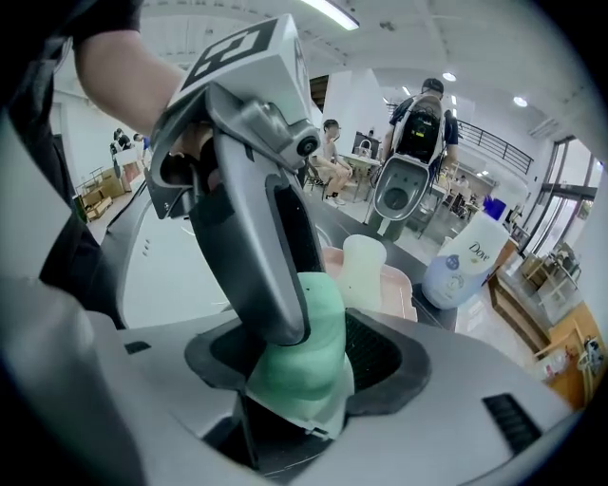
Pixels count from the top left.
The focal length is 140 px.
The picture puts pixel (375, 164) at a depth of 2.25 metres.
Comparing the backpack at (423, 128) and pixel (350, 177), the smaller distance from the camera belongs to the backpack at (423, 128).
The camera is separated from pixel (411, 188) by 0.86 metres.
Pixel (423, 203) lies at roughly 1.84 metres from the camera.
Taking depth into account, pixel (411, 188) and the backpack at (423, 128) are 0.42 metres apart.
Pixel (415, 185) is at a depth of 0.83 metres.
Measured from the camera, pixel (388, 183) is 0.97 metres away.
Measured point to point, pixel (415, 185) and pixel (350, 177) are 1.40 metres apart.
